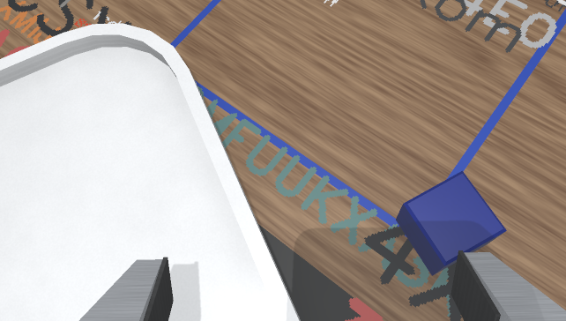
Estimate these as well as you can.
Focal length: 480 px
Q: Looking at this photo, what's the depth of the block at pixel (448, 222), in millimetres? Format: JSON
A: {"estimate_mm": 161}
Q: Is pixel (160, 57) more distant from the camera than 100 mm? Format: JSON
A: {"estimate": true}
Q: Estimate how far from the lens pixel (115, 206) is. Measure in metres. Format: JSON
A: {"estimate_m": 0.197}
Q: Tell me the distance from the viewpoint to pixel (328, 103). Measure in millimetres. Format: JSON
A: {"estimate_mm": 208}
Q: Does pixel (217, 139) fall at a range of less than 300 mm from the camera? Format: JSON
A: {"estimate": true}
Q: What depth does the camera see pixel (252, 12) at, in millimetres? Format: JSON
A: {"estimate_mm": 229}
